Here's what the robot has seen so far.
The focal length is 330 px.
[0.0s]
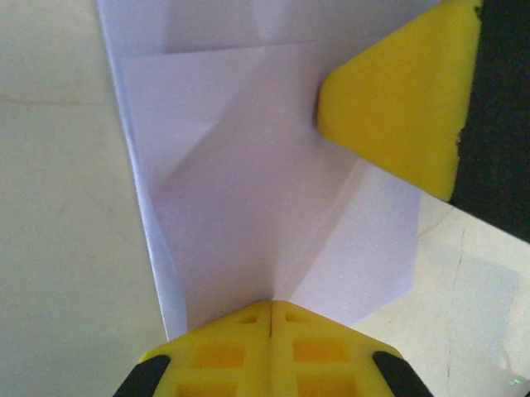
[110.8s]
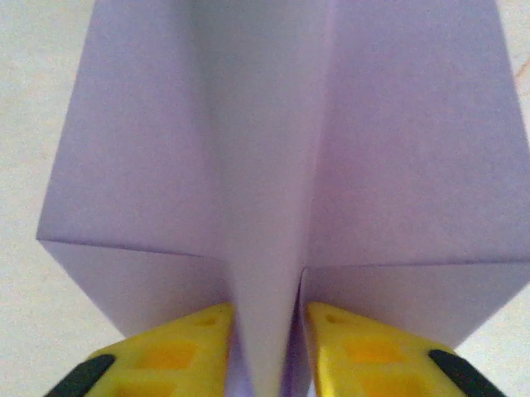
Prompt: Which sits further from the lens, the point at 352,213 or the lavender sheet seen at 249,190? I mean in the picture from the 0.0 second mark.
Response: the point at 352,213

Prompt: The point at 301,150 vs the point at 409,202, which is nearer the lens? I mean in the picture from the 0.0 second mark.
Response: the point at 301,150

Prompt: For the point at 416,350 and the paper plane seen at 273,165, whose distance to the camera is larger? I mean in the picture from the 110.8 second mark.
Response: the paper plane seen at 273,165

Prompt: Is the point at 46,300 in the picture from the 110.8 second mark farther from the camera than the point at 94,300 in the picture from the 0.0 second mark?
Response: yes

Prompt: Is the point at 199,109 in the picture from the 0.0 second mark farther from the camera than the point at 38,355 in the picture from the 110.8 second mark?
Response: no

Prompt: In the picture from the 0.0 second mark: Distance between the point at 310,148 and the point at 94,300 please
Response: 62 mm

